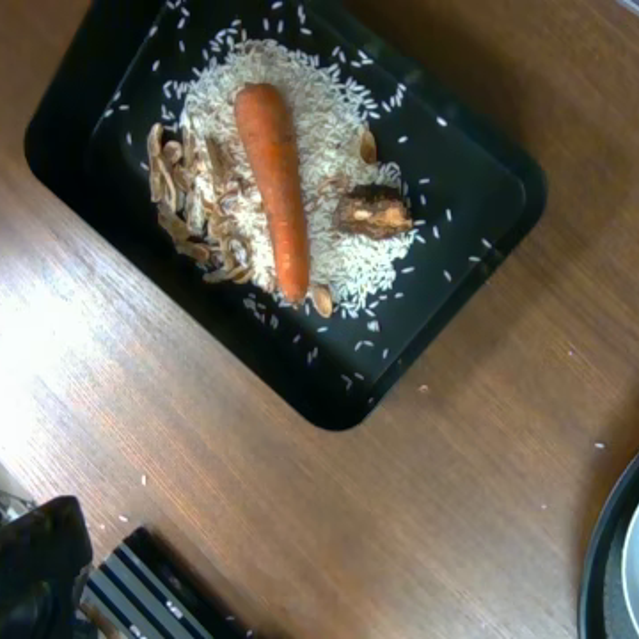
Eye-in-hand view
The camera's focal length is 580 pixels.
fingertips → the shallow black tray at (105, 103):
370 millimetres
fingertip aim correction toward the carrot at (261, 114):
62 millimetres left; 35 millimetres up
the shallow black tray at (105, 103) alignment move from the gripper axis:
174 millimetres left; 35 millimetres up
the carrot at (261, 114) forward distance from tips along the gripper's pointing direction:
265 millimetres
